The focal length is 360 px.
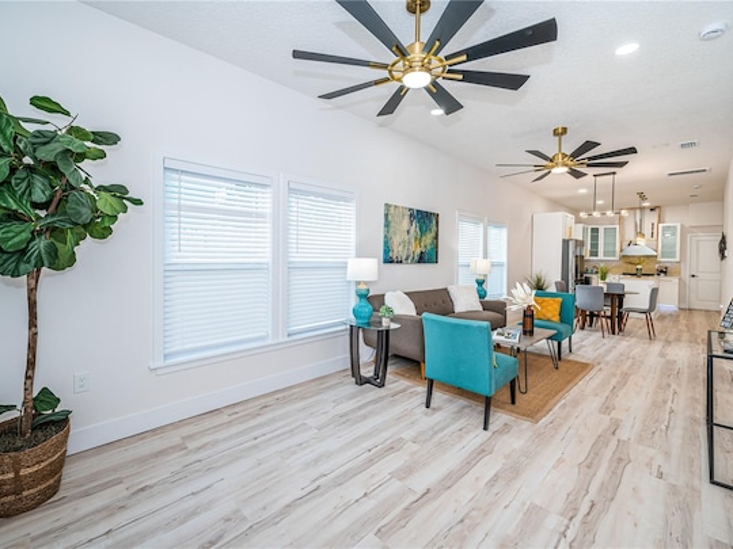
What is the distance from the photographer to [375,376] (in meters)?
3.81

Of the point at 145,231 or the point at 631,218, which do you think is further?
the point at 631,218

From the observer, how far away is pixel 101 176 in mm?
2536

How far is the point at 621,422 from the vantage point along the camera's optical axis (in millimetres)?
2998

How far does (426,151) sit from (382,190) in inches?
50.7

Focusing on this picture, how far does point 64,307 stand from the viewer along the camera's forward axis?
7.92 feet

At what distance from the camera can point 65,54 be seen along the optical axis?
2.40 meters

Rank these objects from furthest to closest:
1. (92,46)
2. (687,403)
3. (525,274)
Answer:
(525,274) > (687,403) > (92,46)

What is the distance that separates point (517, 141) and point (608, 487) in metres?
4.44

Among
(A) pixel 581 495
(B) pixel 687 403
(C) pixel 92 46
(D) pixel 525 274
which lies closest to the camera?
(A) pixel 581 495

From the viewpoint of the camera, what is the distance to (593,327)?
704 cm

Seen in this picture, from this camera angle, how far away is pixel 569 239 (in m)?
8.07

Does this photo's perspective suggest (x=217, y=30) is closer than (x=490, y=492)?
No

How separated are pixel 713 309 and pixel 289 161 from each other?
12.2 meters

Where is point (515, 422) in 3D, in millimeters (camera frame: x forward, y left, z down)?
(2983, -1247, 1239)

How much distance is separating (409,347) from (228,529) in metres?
2.56

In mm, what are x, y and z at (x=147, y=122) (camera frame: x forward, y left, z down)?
(2746, 1697, -1178)

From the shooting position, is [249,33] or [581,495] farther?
[249,33]

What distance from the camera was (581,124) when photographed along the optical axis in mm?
4407

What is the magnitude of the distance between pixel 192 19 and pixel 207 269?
190 cm

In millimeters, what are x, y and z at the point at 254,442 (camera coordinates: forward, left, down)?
(2631, 828, 1246)

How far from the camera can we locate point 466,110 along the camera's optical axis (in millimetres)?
4128

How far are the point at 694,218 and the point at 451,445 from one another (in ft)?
37.6
